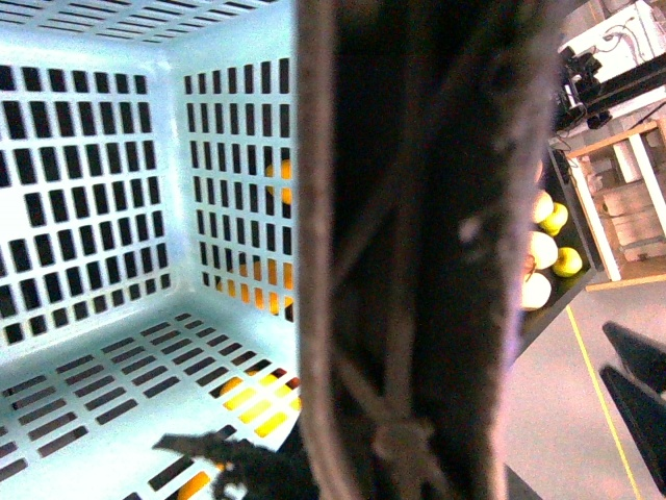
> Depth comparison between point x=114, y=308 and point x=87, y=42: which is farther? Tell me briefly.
Point x=114, y=308 is deeper.
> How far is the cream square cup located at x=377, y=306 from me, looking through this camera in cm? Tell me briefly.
I can't find the cream square cup in this picture.
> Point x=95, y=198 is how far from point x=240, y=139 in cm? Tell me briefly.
They're about 10.4 cm apart.
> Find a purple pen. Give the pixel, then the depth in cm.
I can't spot any purple pen.
